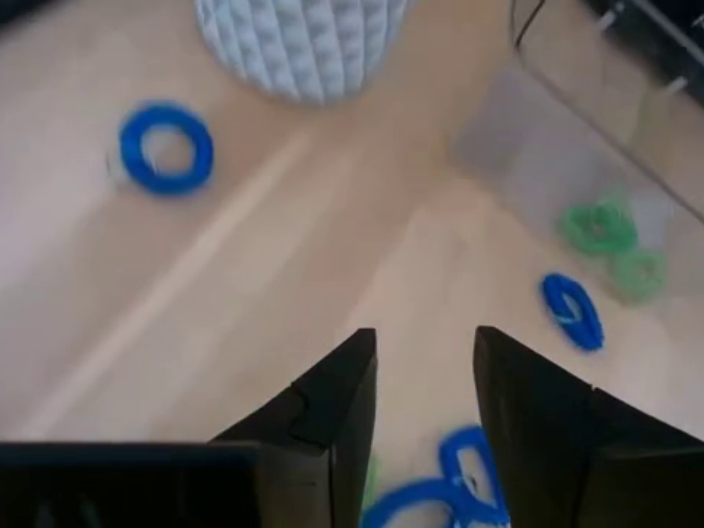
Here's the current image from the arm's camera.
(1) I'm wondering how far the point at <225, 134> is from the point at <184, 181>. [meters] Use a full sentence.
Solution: The actual distance between the point at <184, 181> and the point at <225, 134> is close to 0.045 metres.
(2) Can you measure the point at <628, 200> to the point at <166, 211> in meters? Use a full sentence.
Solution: The distance of the point at <628, 200> from the point at <166, 211> is about 0.371 metres.
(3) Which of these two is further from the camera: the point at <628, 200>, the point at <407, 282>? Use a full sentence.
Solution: Of the two, the point at <628, 200> and the point at <407, 282>, the farther is the point at <628, 200>.
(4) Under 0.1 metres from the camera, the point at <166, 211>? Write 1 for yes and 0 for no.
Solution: 0
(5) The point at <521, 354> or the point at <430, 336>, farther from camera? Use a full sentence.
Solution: Of the pair the point at <521, 354> and the point at <430, 336>, the one farther out is the point at <430, 336>.
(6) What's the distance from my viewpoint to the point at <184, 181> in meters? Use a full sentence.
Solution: The estimated depth of the point at <184, 181> from the camera is 0.268 metres.
